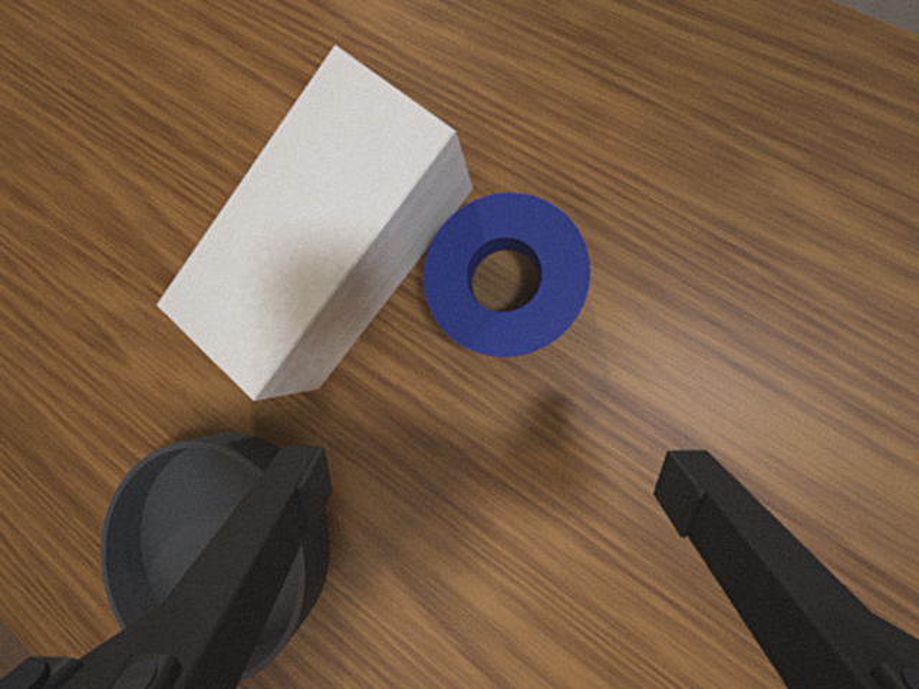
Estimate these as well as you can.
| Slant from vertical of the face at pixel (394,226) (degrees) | 1 |
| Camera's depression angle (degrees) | 80 |
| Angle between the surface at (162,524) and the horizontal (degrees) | 0 |
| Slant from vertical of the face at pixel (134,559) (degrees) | 3 |
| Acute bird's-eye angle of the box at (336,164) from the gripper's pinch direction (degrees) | 51 |
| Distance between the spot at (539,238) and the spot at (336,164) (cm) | 8 |
